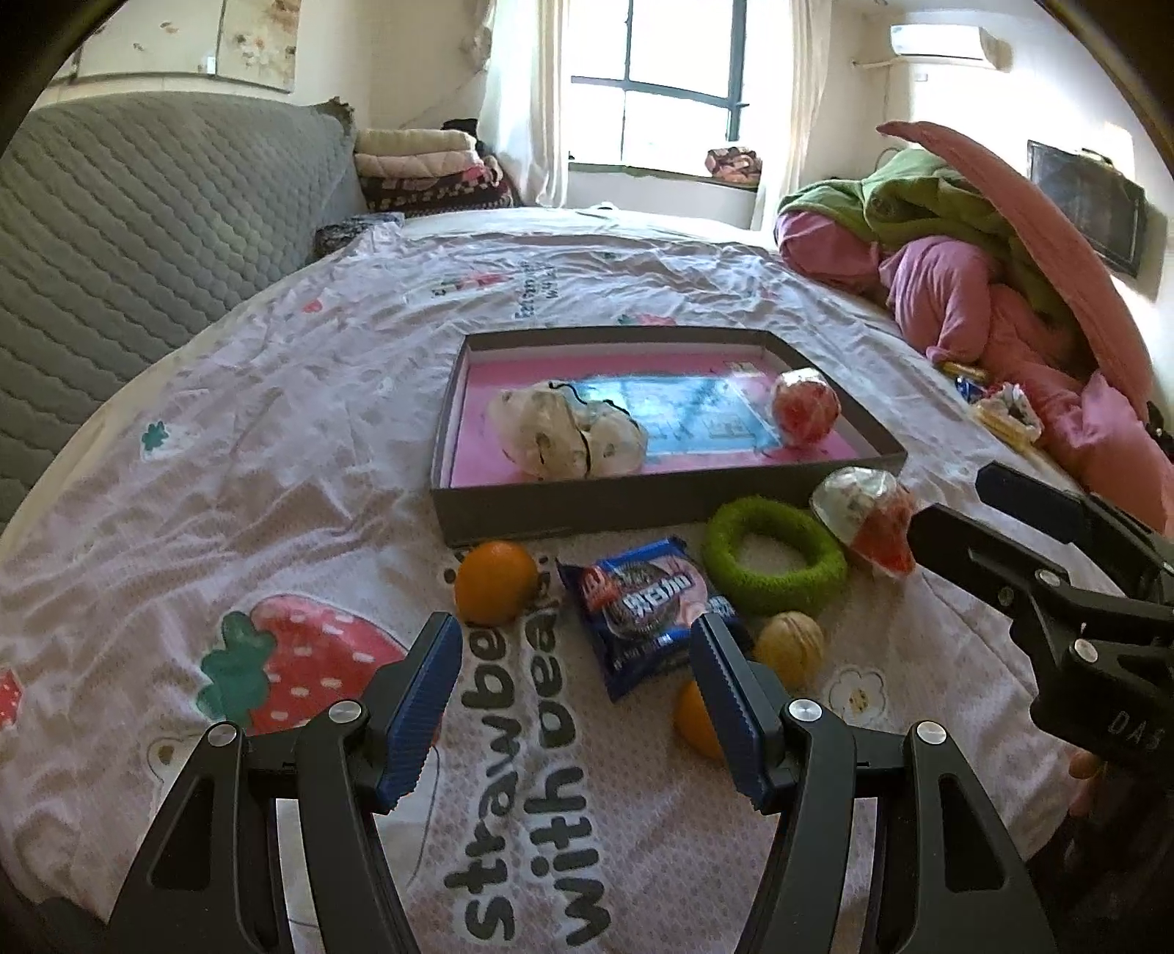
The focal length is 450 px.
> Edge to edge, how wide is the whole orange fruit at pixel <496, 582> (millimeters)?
Maybe 37 mm.
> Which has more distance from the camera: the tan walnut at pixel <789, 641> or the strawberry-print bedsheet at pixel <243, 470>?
The strawberry-print bedsheet is further away.
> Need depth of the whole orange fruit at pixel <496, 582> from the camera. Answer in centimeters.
18.5 cm or so.
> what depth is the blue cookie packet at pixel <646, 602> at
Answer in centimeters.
17.7 cm, roughly.
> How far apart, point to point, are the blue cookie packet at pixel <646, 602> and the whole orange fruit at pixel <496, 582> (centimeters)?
About 6.2 cm, straight-line.
